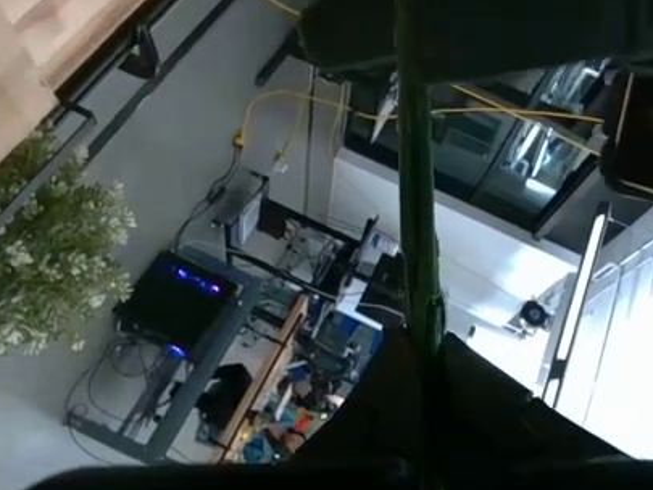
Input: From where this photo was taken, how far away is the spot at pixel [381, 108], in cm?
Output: I'd estimate 313.7 centimeters.
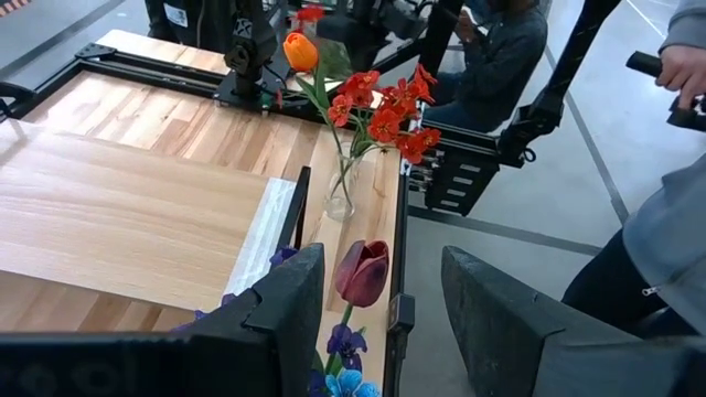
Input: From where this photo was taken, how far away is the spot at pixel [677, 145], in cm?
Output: I'd estimate 270.0 centimeters.
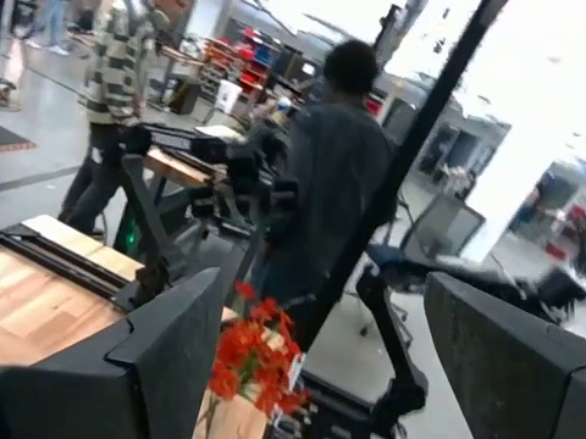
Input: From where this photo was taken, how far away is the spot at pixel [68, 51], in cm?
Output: I'd estimate 519.8 centimeters.
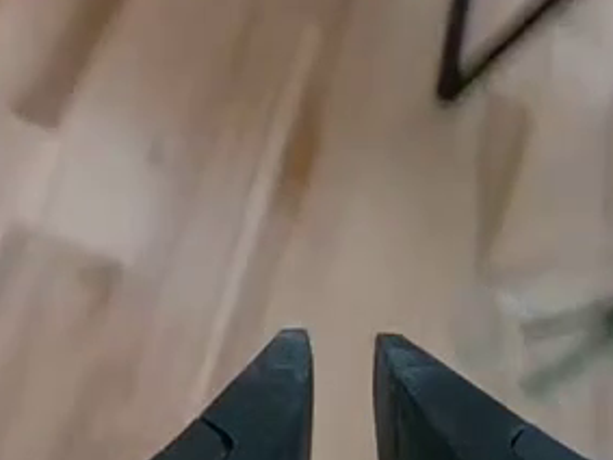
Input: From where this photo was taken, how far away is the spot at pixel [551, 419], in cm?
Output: I'd estimate 31.2 centimeters.
